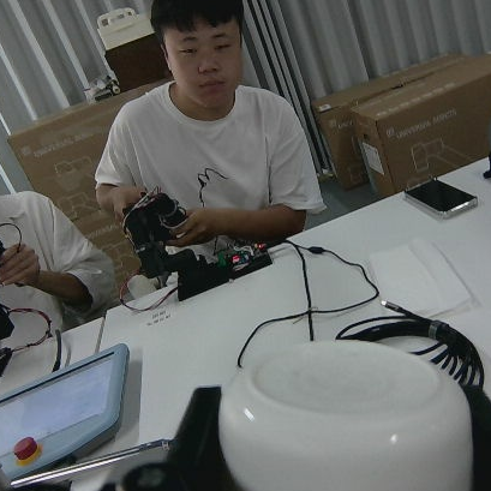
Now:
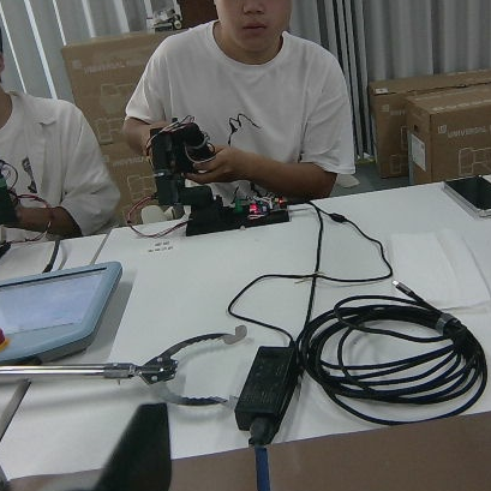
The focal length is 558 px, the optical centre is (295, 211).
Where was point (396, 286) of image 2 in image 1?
[385, 305]
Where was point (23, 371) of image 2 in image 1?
[63, 472]
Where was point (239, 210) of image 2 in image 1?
[223, 264]
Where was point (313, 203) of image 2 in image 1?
[291, 240]
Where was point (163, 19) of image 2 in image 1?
[101, 88]
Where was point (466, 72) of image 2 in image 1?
[399, 71]
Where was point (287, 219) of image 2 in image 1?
[270, 261]
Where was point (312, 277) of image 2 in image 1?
[307, 314]
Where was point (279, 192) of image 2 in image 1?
[256, 238]
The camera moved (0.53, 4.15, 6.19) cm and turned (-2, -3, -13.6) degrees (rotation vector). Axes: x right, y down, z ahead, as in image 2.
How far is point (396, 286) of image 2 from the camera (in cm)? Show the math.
In image 1: (385, 305)
Lens distortion: small
Without the rotation = (385, 305) rotated by (2, 3, 13.6) degrees = (392, 308)
Parallax in y = 308 − 286 = 22 px
Pixels from centre = 308 − 211 = 97 px
Depth = (focal length × move down − pixels from centre × move ahead) ÷ parallax = (558 × 4.15 − 97 × 6.19) ÷ 22 = (2315.7 − 600.43) ÷ 22 = 1715.27 ÷ 22 = 78.0 cm
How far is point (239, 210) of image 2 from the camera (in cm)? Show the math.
In image 1: (223, 264)
Lens distortion: small
Without the rotation = (223, 264) rotated by (2, 3, 13.6) degrees = (244, 230)
Parallax in y = 230 − 210 = 20 px
Pixels from centre = 230 − 211 = 19 px
Depth = (focal length × move down − pixels from centre × move ahead) ÷ parallax = (558 × 4.15 − 19 × 6.19) ÷ 20 = (2315.7 − 117.61) ÷ 20 = 2198.09 ÷ 20 = 109.9 cm
